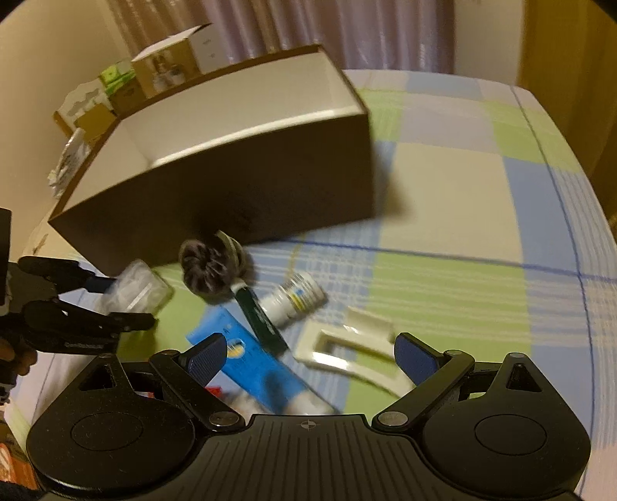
Q1. What's the distance from my viewpoint to the blue tube at [254, 362]?
(A) 19.9 cm (B) 34.6 cm
A1. A

Q2. Work out how far the surface at [250, 69] is from the camera's viewpoint.
(A) 10.5 cm (B) 18.8 cm (C) 59.6 cm (D) 33.5 cm
A2. D

Q3. What's the camera's distance to the dark velvet scrunchie at [210, 265]?
(A) 13.2 cm (B) 44.1 cm (C) 24.1 cm
A3. C

Q4. The surface at [387, 303]: how much farther than the surface at [183, 413]?
(A) 17.0 cm (B) 10.4 cm
A4. A

